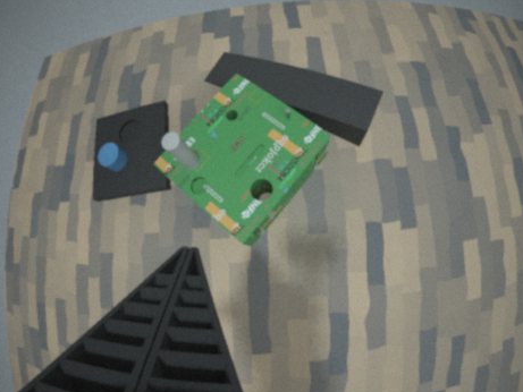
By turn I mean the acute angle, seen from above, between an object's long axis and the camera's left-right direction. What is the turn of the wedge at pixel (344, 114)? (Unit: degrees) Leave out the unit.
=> 28
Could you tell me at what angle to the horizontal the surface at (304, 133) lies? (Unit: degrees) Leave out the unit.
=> 0
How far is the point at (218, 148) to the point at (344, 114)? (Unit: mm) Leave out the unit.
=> 131
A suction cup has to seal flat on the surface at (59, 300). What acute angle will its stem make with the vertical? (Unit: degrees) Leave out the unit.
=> 0
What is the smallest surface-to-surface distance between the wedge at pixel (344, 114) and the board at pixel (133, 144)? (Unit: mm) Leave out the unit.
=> 54
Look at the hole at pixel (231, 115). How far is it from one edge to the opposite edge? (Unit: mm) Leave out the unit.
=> 12
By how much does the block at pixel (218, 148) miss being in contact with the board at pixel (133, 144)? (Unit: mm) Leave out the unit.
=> 6
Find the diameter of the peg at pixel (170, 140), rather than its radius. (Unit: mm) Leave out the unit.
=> 15
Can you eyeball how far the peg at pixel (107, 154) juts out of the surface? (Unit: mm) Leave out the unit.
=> 21
